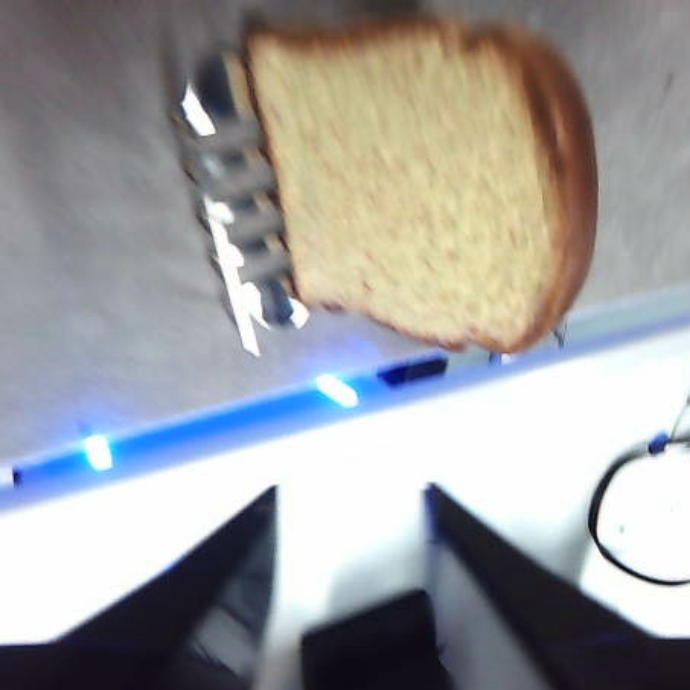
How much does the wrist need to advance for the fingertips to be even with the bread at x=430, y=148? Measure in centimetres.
12.4
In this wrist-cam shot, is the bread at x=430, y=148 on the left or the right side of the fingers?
right
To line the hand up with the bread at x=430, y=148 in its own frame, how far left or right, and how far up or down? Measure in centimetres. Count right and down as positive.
2.3, -5.9
